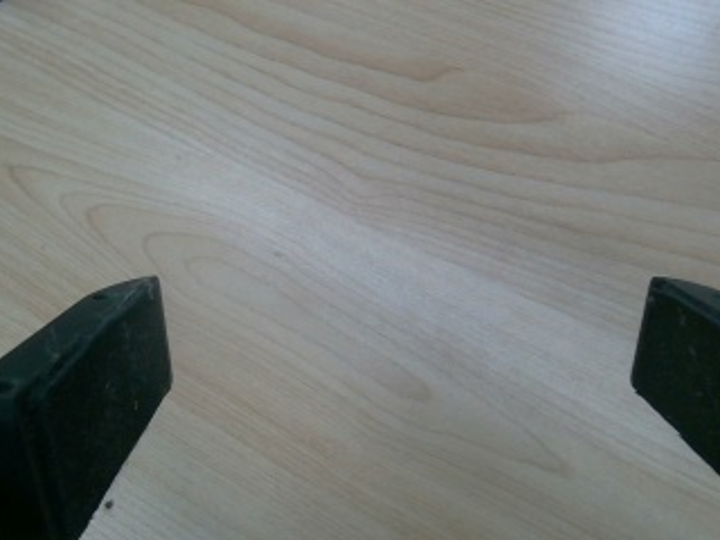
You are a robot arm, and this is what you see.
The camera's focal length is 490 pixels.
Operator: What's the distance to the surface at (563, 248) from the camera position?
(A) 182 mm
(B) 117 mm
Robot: A
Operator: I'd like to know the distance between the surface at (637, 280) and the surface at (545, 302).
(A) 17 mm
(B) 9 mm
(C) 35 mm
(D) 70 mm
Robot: C
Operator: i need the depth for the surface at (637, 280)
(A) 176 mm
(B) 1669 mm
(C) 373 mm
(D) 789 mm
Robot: A
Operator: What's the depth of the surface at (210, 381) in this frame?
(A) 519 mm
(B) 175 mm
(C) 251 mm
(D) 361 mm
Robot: B
